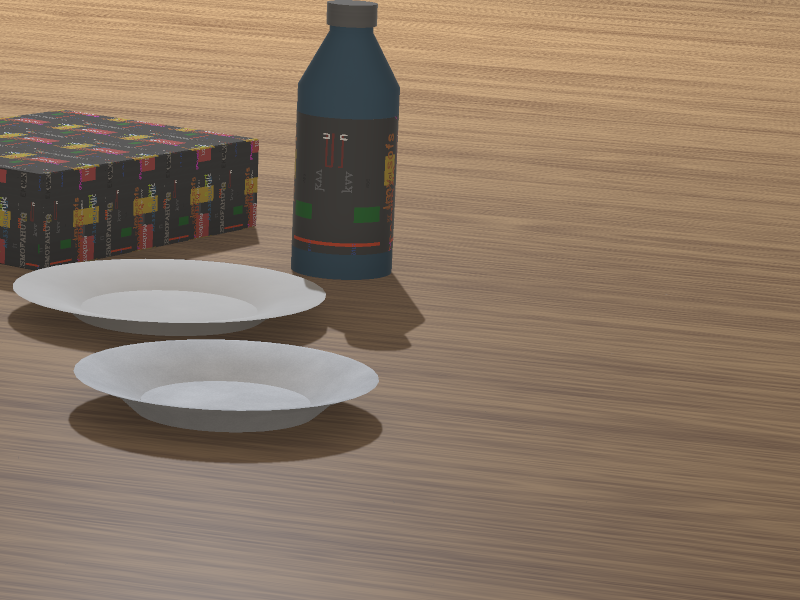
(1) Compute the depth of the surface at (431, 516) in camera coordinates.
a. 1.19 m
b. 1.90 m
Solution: a. 1.19 m
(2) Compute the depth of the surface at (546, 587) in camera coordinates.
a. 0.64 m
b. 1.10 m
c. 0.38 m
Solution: b. 1.10 m
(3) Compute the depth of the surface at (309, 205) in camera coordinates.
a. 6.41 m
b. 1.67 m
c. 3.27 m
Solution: b. 1.67 m
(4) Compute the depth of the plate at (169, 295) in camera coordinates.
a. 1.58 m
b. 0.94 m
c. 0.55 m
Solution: a. 1.58 m
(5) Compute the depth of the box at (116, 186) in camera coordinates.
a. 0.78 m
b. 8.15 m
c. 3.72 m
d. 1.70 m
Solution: d. 1.70 m
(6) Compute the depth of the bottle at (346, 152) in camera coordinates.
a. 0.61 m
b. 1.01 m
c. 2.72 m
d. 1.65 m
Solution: d. 1.65 m
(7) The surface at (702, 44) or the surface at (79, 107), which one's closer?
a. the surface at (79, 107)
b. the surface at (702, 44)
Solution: a. the surface at (79, 107)
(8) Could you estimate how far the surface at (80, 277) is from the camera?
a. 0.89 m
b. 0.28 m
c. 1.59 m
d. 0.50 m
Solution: c. 1.59 m
